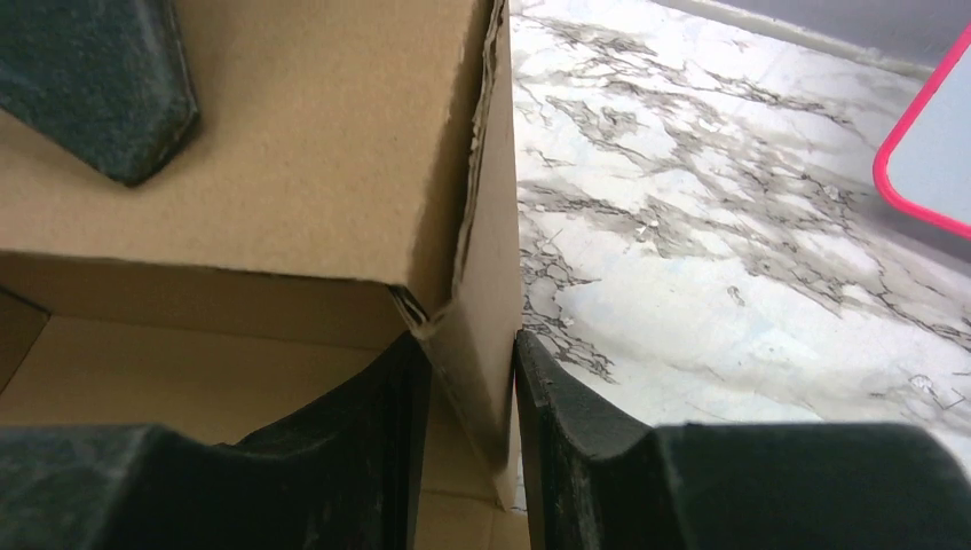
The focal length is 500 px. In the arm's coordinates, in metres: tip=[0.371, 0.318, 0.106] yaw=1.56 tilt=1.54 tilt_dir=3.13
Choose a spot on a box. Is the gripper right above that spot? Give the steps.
Box: at (301, 222)
Spot straight below the gripper: (471, 341)
Gap right in the image ≈ -0.014 m
Gap up in the image ≈ -0.033 m (measured parallel to the ground, though from here the point appears above the landing spot)
Image right, in the arm's axes = (cos(yaw), sin(yaw)) = (cos(1.56), sin(1.56)) = (0.011, 1.000)
Image up, in the arm's axes = (-sin(yaw), cos(yaw)) = (-1.000, 0.011)
Move = gap right * image right + gap up * image up = -0.014 * (0.011, 1.000) + (-0.033) * (-1.000, 0.011) = (0.033, -0.014) m
New position = tip + move = (0.371, 0.318) + (0.033, -0.014) = (0.404, 0.304) m
Length of the move = sqrt(0.033^2 + (-0.014)^2) = 0.036 m
Lined up (within 0.02 m)? 0.036 >= 0.02, so no
